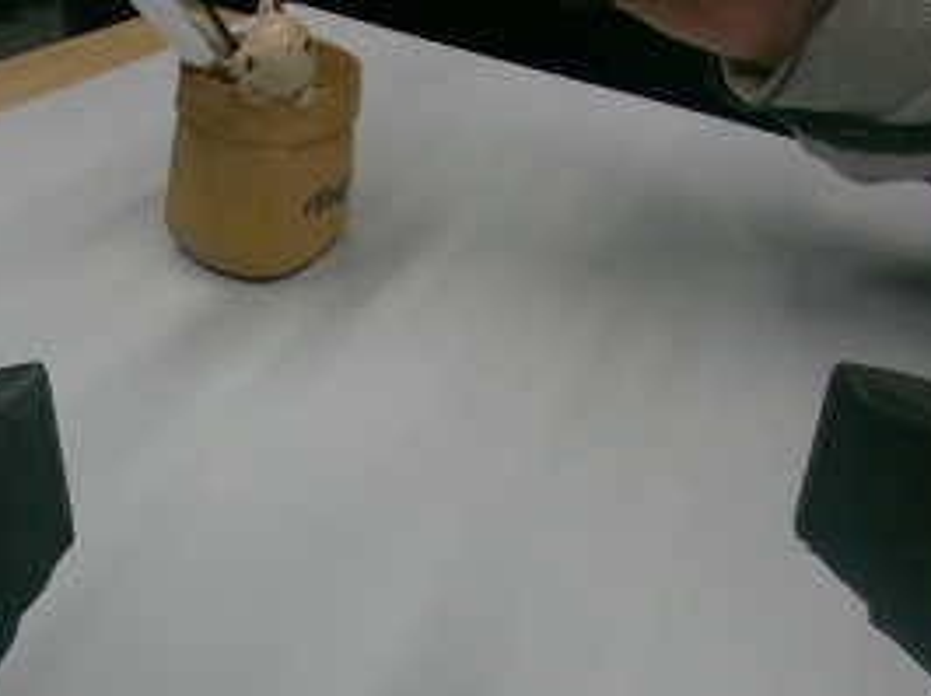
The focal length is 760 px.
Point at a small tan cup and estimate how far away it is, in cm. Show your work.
Location: (260, 159)
Edge pixels: (174, 150), (352, 167)
Span in the image = sqrt((352 - 174)**2 + (167 - 150)**2) = 179 px
Actual span ~ 7.2 cm
Distance = focal length * actual span / span in the image = 760 * 7.2 / 179 = 30.6 cm
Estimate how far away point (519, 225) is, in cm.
39.1
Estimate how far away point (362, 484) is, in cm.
24.8
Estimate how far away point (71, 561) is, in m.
0.21
